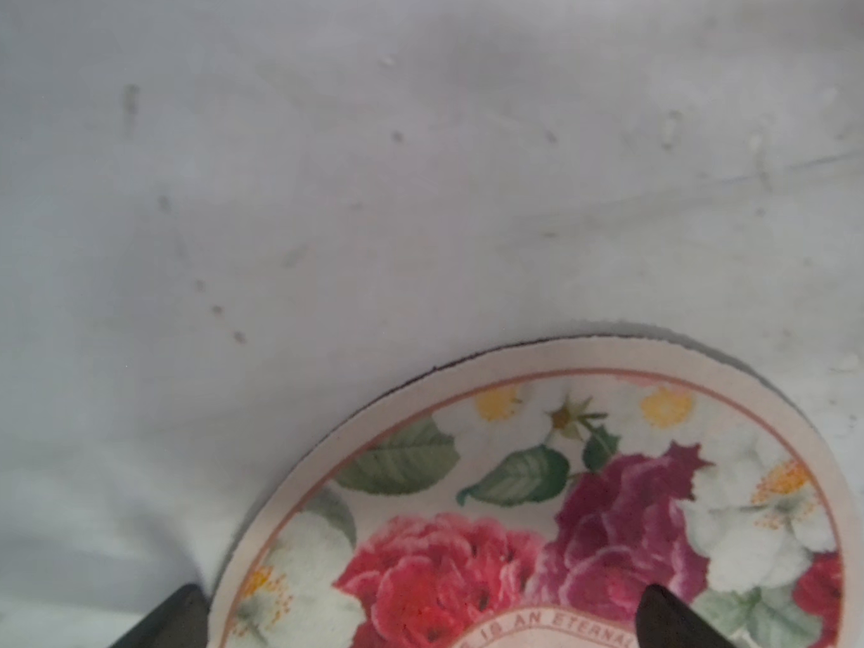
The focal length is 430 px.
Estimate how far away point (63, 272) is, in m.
0.073
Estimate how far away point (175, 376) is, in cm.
8.0
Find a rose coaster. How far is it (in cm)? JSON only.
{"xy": [444, 564], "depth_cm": 9.8}
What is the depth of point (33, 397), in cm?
7.8
